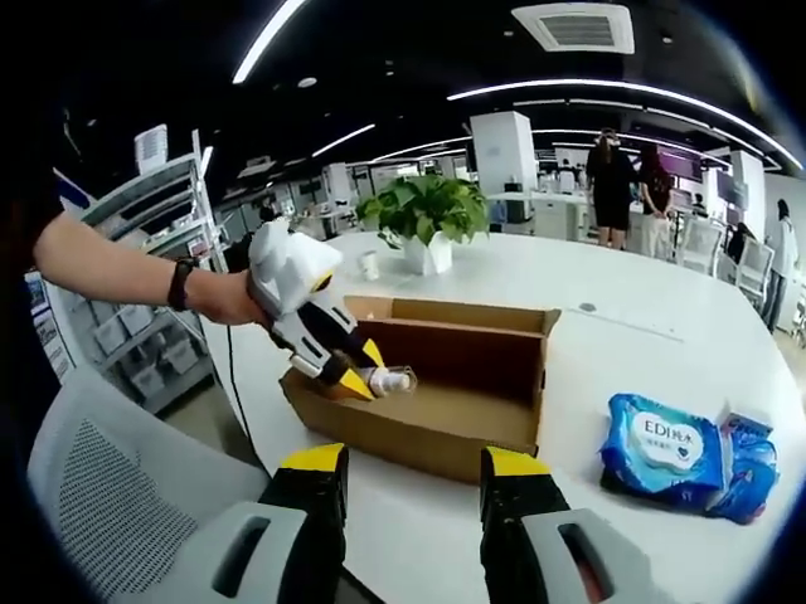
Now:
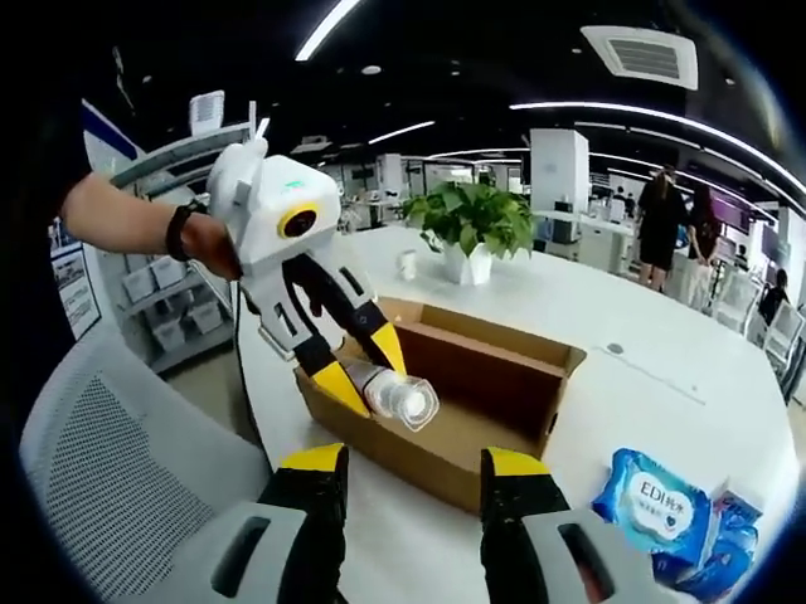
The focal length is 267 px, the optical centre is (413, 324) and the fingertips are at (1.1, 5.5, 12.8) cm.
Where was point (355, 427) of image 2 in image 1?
[349, 423]
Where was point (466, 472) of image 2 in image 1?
[465, 439]
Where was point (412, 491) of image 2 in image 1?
[409, 474]
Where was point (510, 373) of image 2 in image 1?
[488, 343]
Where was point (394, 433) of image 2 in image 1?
[390, 418]
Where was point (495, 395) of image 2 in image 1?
[479, 368]
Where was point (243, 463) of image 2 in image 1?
[243, 485]
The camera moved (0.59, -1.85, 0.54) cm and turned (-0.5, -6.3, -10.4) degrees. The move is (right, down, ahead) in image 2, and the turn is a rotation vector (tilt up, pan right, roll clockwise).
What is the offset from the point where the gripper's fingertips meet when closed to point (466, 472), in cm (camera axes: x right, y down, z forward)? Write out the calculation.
Same point in image 1: (465, 439)
Lens distortion: too large to triangulate
Depth by eye ≈ 18.3 cm
Right of the camera ≈ 4.2 cm
Down from the camera ≈ 11.6 cm
Offset = (right, down, depth) - fingertips = (4.2, 11.6, 18.3) - (1.1, 5.5, 12.8) = (3.1, 6.1, 5.5) cm
If I closed now, would that point be between the fingertips? no
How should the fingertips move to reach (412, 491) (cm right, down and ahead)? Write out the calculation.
Same point in image 1: (409, 474)
Lens distortion: too large to triangulate
Depth by eye ≈ 24.8 cm
Right of the camera ≈ -0.1 cm
Down from the camera ≈ 18.1 cm
Offset = (right, down, depth) - fingertips = (-0.1, 18.1, 24.8) - (1.1, 5.5, 12.8) = (-1.2, 12.6, 12.0) cm
If I closed now, would that point be between the fingertips? no
